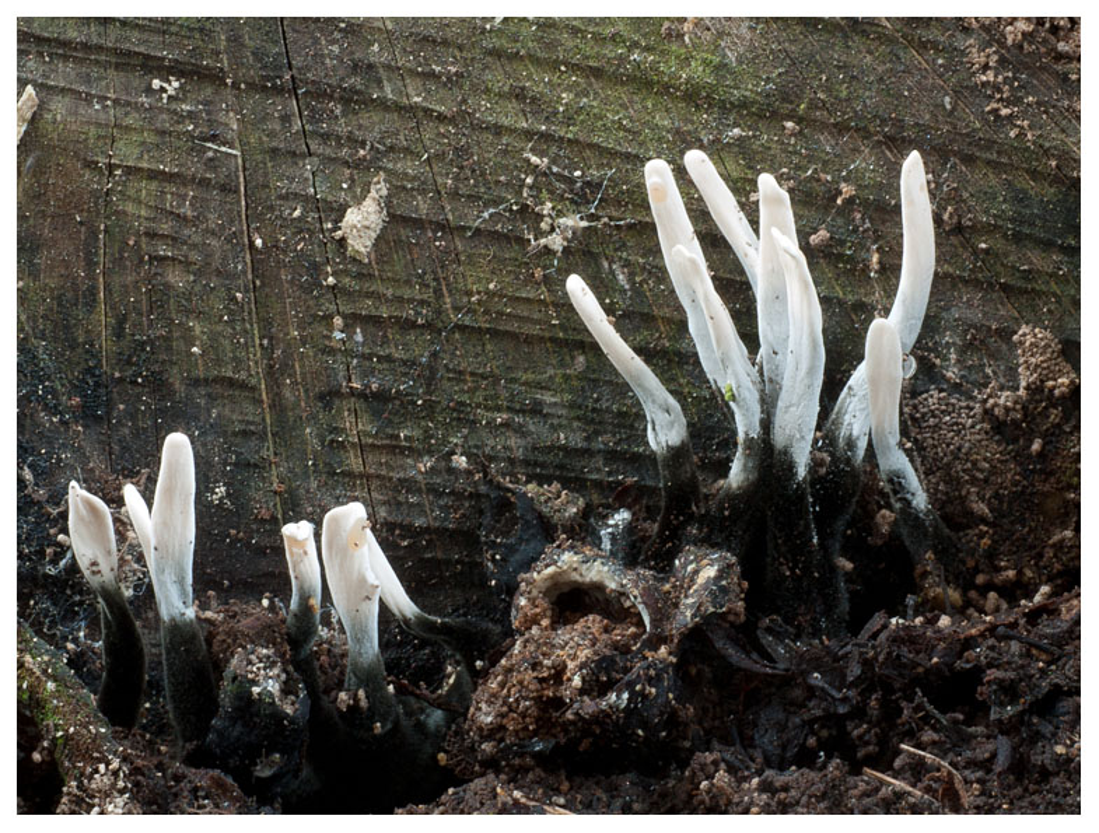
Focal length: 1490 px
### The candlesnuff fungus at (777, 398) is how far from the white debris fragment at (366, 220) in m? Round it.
0.05

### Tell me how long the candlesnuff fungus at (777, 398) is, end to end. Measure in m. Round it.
0.05

